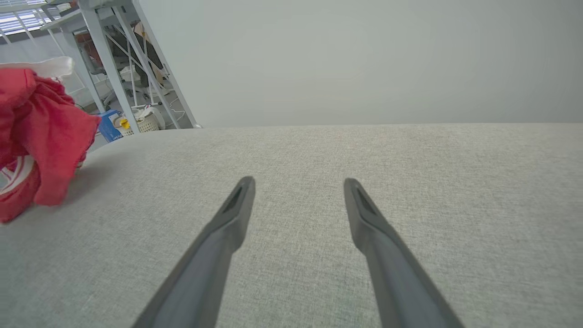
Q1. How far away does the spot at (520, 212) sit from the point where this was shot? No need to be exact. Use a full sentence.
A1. The range from the camera to the spot at (520, 212) is 16 centimetres.

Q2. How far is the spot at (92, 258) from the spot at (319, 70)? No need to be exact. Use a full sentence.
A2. The real-world distance between the spot at (92, 258) and the spot at (319, 70) is approximately 47 centimetres.

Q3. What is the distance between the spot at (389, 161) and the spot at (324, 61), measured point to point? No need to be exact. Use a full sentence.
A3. The actual distance between the spot at (389, 161) and the spot at (324, 61) is close to 32 centimetres.

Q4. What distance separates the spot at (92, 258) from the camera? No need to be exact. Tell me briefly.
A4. The spot at (92, 258) is at a depth of 20 centimetres.

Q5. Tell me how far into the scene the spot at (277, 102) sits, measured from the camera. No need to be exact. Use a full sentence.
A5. Measured from the camera, the spot at (277, 102) is 57 centimetres away.

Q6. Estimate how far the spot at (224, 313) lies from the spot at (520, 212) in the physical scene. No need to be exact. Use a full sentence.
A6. The straight-line distance between the spot at (520, 212) and the spot at (224, 313) is 22 centimetres.

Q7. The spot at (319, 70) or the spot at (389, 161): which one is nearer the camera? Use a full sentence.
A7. Checking the spot at (319, 70) against the spot at (389, 161), the one with less depth is the spot at (389, 161).

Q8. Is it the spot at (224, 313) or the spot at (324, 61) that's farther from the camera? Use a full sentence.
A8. As for the spot at (224, 313) and the spot at (324, 61), the farther away is the spot at (324, 61).

